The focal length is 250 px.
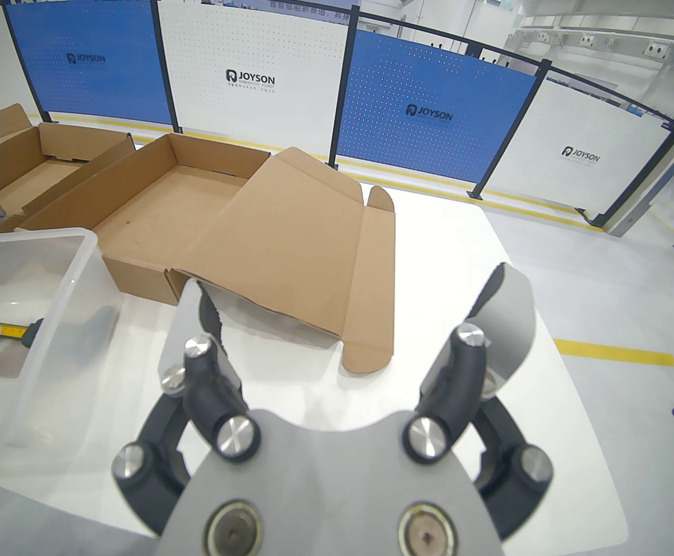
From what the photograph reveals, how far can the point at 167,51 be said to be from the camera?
1886 mm

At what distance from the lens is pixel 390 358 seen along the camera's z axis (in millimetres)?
295

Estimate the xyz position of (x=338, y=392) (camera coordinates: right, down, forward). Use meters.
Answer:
(0.003, 0.134, 0.268)

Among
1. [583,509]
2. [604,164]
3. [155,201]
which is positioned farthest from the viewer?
[604,164]

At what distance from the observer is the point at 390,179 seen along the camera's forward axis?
2383mm

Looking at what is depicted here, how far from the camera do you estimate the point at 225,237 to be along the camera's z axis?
313 mm

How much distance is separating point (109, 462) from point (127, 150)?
19.84 inches

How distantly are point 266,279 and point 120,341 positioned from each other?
17.3 centimetres

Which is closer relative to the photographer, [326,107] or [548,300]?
[548,300]

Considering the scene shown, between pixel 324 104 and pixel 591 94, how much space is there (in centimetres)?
214.4

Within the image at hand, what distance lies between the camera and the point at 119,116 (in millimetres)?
2270

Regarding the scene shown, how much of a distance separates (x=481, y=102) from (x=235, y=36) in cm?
197.4

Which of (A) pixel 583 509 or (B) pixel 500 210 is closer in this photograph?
(A) pixel 583 509

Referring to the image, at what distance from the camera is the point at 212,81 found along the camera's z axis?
6.678 feet

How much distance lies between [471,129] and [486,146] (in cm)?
22.3

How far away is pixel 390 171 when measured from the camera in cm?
249.5

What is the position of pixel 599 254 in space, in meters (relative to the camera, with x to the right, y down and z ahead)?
(2.288, -0.116, 2.048)

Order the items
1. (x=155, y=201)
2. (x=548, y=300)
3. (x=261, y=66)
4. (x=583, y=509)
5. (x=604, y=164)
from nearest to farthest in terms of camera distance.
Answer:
(x=583, y=509), (x=155, y=201), (x=548, y=300), (x=261, y=66), (x=604, y=164)

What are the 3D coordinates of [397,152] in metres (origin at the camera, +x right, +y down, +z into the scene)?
(0.582, -1.070, 2.330)

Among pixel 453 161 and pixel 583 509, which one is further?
pixel 453 161

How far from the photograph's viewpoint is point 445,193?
7.849 ft

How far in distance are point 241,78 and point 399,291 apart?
243.2cm

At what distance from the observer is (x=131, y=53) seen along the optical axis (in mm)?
1896
